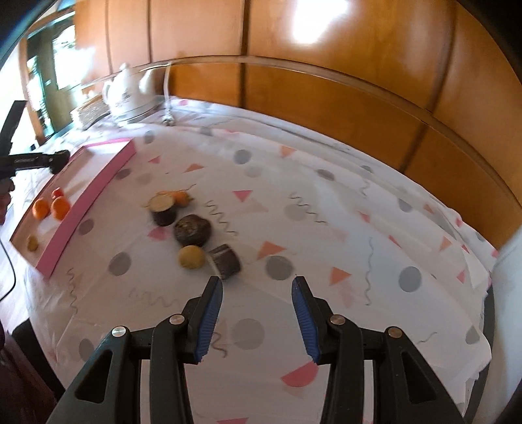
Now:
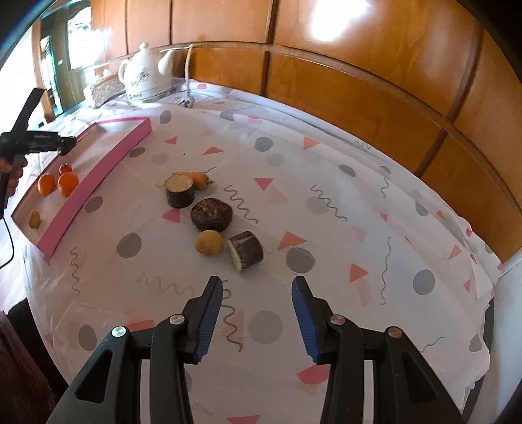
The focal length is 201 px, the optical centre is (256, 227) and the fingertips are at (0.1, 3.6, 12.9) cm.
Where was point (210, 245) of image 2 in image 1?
[192, 259]
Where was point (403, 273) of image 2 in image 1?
[389, 271]
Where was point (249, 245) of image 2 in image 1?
[226, 257]
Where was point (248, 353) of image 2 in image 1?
[232, 358]
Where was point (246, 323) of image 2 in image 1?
[229, 330]
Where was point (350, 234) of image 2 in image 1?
[331, 238]
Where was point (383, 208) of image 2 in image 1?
[364, 208]
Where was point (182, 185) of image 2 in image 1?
[165, 204]
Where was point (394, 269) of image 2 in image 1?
[379, 269]
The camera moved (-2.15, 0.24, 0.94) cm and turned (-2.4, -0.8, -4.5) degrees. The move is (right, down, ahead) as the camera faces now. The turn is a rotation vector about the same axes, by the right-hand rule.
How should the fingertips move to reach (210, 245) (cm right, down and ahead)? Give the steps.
Match in image 1: (192, 259)
Lens distortion: too large to triangulate
Estimated depth ≈ 18.5 cm
Right of the camera = (x - centre x) * depth / focal length = (210 - 256) * 18.5 / 201 = -4.2 cm
Down from the camera = (y - centre y) * depth / focal length = (245 - 227) * 18.5 / 201 = 1.7 cm
From the fingertips = (right, down, depth) - fingertips = (-4.2, 1.7, 18.5) - (0.1, 3.6, 12.9) = (-4.3, -1.9, 5.6) cm
Would the fingertips close on that exact spot? no
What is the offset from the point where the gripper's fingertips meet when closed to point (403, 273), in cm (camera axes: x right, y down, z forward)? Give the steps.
Match in image 1: (389, 271)
Lens distortion: too large to triangulate
Estimated depth ≈ 19.2 cm
Right of the camera ≈ 17.9 cm
Down from the camera ≈ 5.5 cm
From the fingertips = (right, down, depth) - fingertips = (17.9, 5.5, 19.2) - (0.1, 3.6, 12.9) = (17.8, 1.9, 6.3) cm
Would the fingertips close on that exact spot? no
